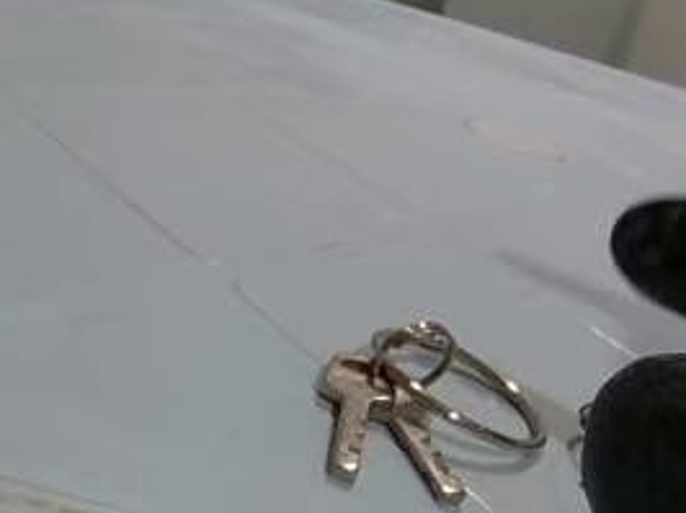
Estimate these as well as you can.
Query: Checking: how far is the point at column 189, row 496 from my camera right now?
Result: around 17.1 cm
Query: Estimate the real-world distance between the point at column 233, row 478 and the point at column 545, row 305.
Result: around 15.3 cm
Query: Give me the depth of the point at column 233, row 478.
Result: around 18.0 cm
